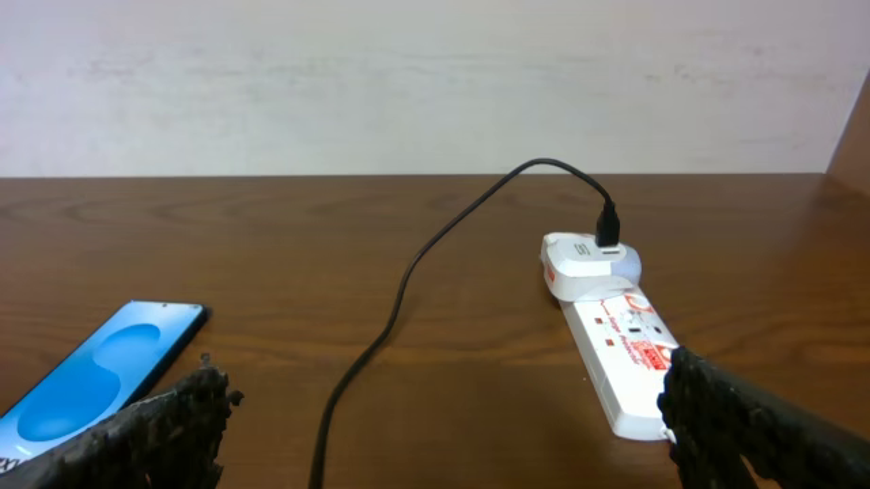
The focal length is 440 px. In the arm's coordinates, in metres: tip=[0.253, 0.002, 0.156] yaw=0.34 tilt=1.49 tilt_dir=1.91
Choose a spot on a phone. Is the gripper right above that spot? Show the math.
Phone: at (106, 374)
Spot straight below the gripper: below the picture
Gap right in the picture: about -0.226 m
Gap up in the picture: about 0.151 m
Picture right, in the arm's axes = (cos(yaw), sin(yaw)) = (cos(0.34), sin(0.34)) = (0.943, 0.333)
Picture up, in the arm's axes = (-sin(yaw), cos(yaw)) = (-0.333, 0.943)
Move = gap right * picture right + gap up * picture up = -0.226 * (0.943, 0.333) + 0.151 * (-0.333, 0.943) = (-0.263, 0.067) m
Goal = tip + move = (0.253, 0.002) + (-0.263, 0.067) = (-0.010, 0.069) m
Distance to move = sqrt((-0.263)^2 + 0.067^2) = 0.271 m
Lined up (within 0.02 m)? 0.271 >= 0.02, so no
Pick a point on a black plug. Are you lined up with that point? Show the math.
Black plug: at (608, 219)
Spot straight below the gripper: below the picture
Gap right in the picture: about 0.131 m
Gap up in the picture: about 0.232 m
Picture right, in the arm's axes = (cos(yaw), sin(yaw)) = (cos(0.34), sin(0.34)) = (0.943, 0.333)
Picture up, in the arm's axes = (-sin(yaw), cos(yaw)) = (-0.333, 0.943)
Move = gap right * picture right + gap up * picture up = 0.131 * (0.943, 0.333) + 0.232 * (-0.333, 0.943) = (0.046, 0.262) m
Goal = tip + move = (0.253, 0.002) + (0.046, 0.262) = (0.299, 0.264) m
Distance to move = sqrt(0.046^2 + 0.262^2) = 0.266 m
Lined up (within 0.02 m)? 0.266 >= 0.02, so no
